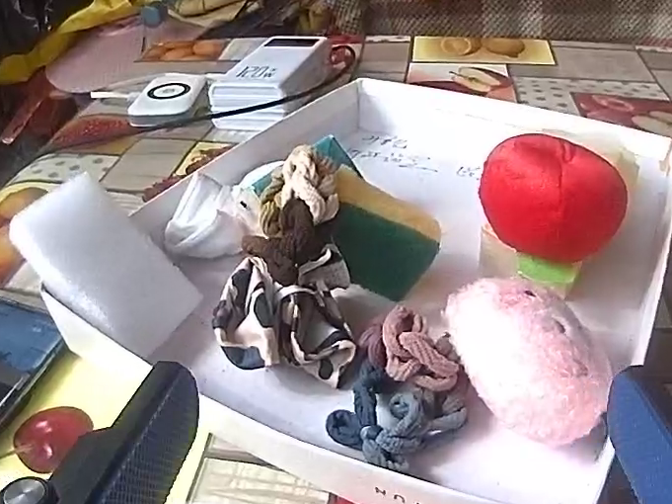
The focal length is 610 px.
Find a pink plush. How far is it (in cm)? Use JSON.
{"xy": [538, 369], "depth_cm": 19.5}
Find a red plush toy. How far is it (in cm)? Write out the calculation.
Pixel: (555, 200)
Edge pixels: (481, 175), (622, 222)
Apparent span = sqrt((622 - 481)**2 + (222 - 175)**2) = 149 px
Physical span ~ 6.7 cm
Depth = focal length * physical span / apparent span = 610 * 6.7 / 149 = 27.4 cm
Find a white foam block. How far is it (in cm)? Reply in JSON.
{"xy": [89, 253], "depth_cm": 24.5}
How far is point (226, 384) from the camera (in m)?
0.245
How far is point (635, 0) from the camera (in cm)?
73.2
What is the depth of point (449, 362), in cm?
22.1
